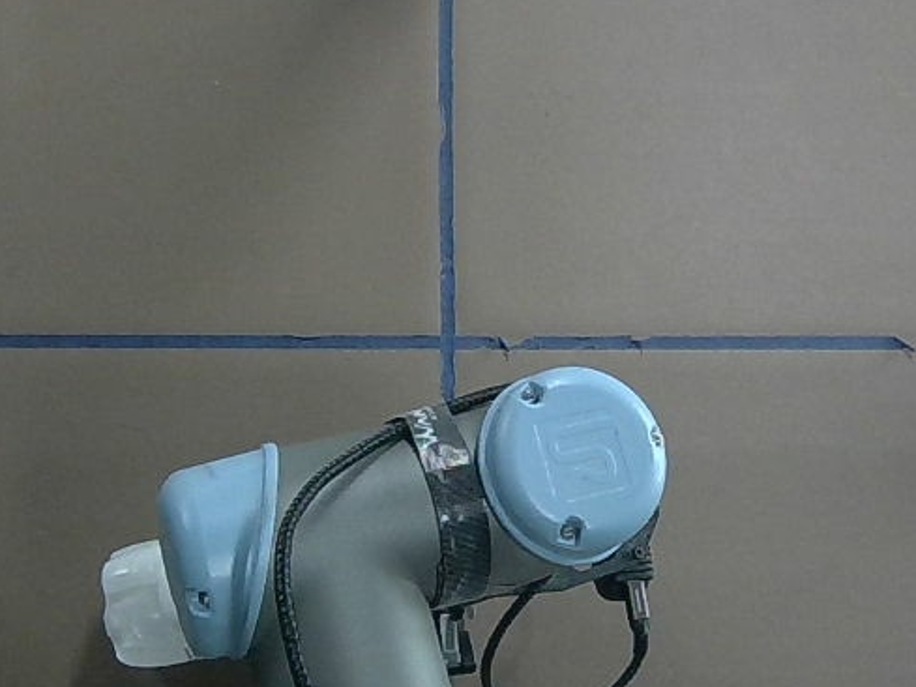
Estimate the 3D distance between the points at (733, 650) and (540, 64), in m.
0.463
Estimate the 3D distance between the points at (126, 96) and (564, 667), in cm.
53.4
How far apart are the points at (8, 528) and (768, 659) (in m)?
0.495
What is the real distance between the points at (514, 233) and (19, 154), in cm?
36.2
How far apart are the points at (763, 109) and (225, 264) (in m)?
0.412
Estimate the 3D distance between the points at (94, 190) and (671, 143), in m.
0.418
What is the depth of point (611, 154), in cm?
95.3
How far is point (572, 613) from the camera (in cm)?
82.9
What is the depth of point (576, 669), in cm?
81.9
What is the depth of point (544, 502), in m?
0.494
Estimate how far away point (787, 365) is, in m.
0.893
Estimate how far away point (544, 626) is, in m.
0.826
